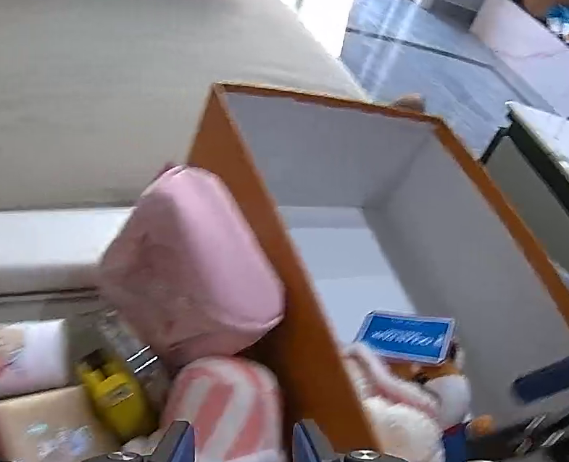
Measured from the camera, point (x=390, y=308) is 421 mm away.
Measured from the camera, point (x=528, y=61) is 2535 mm away.
Measured from the camera, point (x=441, y=374) is 308 mm away.
Measured from the camera, point (x=388, y=387) is 282 mm away.
Measured from the camera, point (x=252, y=237) is 260 mm away.
Measured from the camera, point (x=9, y=156) is 404 mm away.
